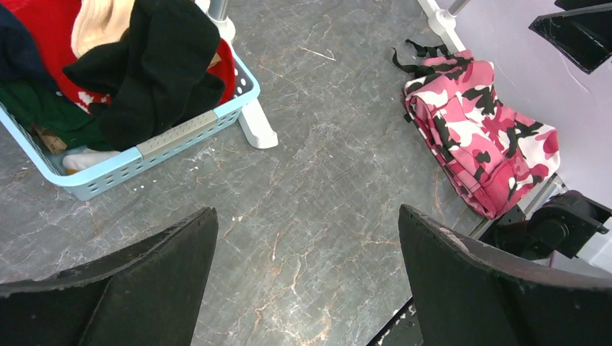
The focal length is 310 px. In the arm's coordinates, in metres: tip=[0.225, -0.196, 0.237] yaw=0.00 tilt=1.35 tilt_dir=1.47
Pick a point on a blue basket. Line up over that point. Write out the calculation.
Blue basket: pixel (117, 167)
Going straight down, the gripper lands at: (225, 274)
Error right in the picture ≈ -0.110 m
Error up in the picture ≈ 0.070 m
Picture right, in the arm's axes = (cos(yaw), sin(yaw)) = (cos(0.00), sin(0.00)) = (1.000, 0.000)
Picture up, in the arm's axes = (-sin(yaw), cos(yaw)) = (0.000, 1.000)
Move = error right * picture right + error up * picture up = -0.110 * (1.000, 0.000) + 0.070 * (0.000, 1.000) = (-0.110, 0.070) m
Target = tip + move = (0.225, -0.196) + (-0.110, 0.070) = (0.115, -0.126) m
Distance to move = sqrt((-0.110)^2 + 0.070^2) = 0.130 m
Lined up to begin with (within 0.02 m)? 0.130 >= 0.02, so no
